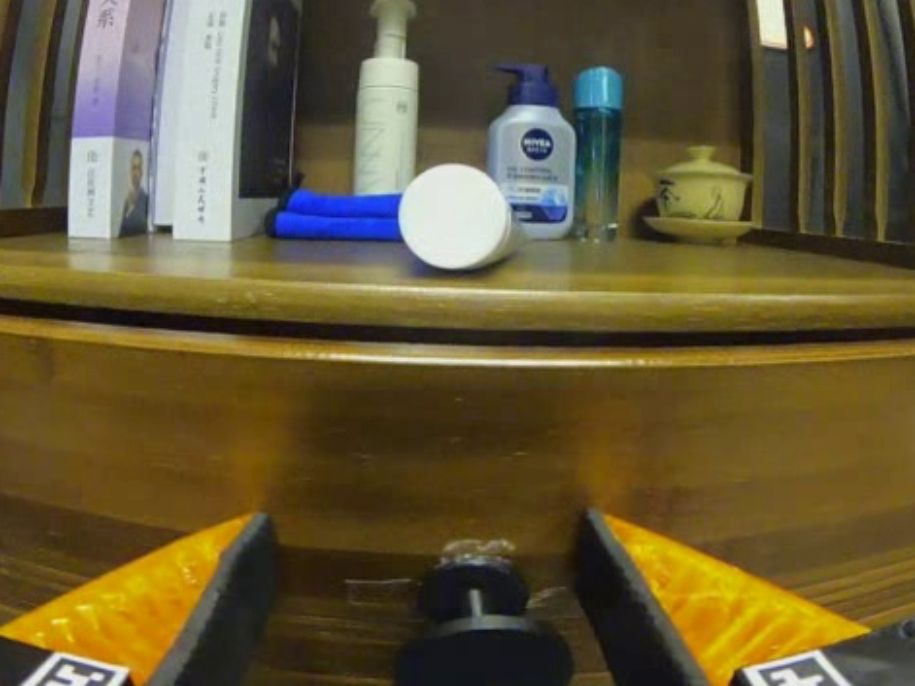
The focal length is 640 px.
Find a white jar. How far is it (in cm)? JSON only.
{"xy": [457, 216], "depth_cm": 20.9}
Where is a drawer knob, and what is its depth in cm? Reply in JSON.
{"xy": [482, 646], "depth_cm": 10.9}
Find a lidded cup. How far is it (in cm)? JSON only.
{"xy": [702, 189], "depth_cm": 44.5}
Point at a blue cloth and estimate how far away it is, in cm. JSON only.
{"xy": [338, 224], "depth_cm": 36.8}
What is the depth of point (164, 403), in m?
0.14
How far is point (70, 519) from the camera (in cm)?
14.9
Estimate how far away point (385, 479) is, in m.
0.15
